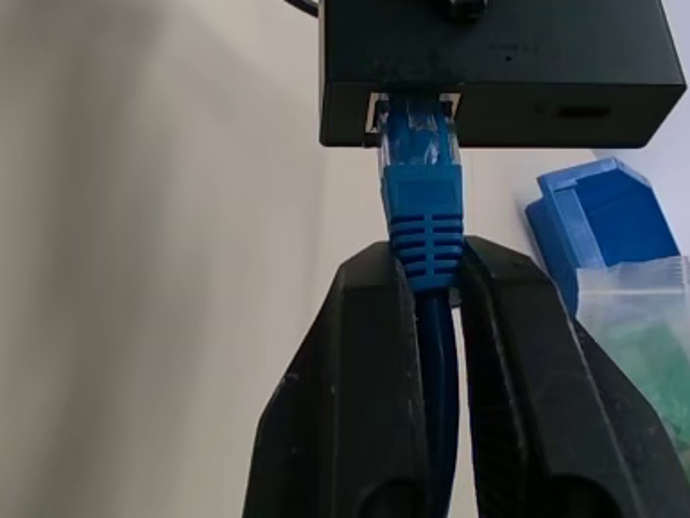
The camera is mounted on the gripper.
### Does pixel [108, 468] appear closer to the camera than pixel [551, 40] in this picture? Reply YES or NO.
NO

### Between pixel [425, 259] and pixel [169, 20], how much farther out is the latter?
156 mm

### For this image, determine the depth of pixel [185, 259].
215 mm

